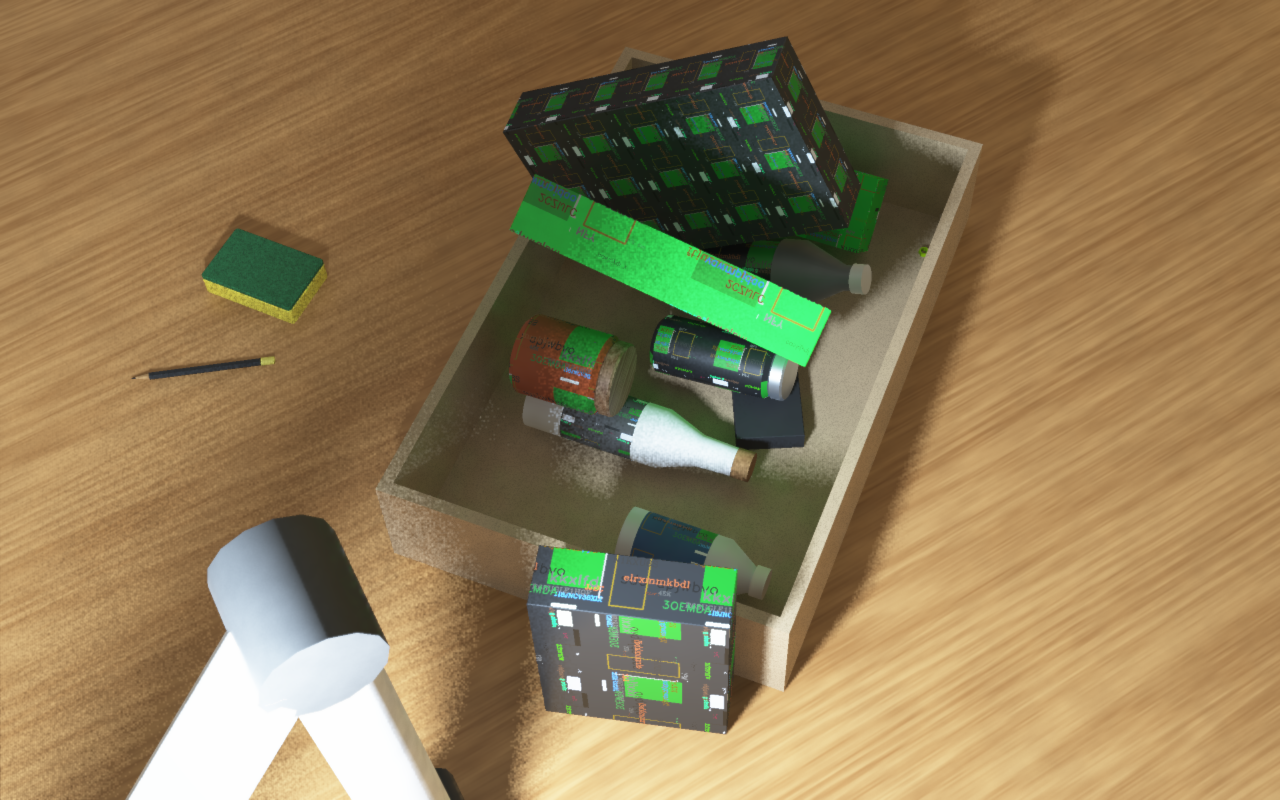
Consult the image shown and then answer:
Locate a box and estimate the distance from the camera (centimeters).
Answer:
[634, 638], 145.2 centimeters

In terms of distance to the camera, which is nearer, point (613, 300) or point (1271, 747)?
point (1271, 747)

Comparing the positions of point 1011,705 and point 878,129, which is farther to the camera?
point 878,129

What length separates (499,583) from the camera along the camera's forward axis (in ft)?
5.460

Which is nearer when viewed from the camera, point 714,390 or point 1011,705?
point 1011,705

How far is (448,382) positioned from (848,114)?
1.710ft

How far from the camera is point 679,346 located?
1743 millimetres

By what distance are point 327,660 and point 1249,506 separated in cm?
103.6

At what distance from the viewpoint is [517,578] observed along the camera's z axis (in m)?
1.639

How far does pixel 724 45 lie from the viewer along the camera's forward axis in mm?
2070

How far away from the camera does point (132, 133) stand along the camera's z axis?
2.019m

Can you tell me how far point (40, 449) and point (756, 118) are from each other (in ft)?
2.615

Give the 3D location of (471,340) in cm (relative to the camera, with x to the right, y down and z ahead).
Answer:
(-16.3, -5.7, 169.4)

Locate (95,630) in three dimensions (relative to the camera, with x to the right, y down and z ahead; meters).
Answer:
(-0.517, 0.219, 1.666)

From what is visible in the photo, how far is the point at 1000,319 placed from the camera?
1.838 m

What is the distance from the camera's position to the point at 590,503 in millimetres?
1724

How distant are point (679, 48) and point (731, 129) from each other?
1.520ft

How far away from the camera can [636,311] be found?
1.853 m
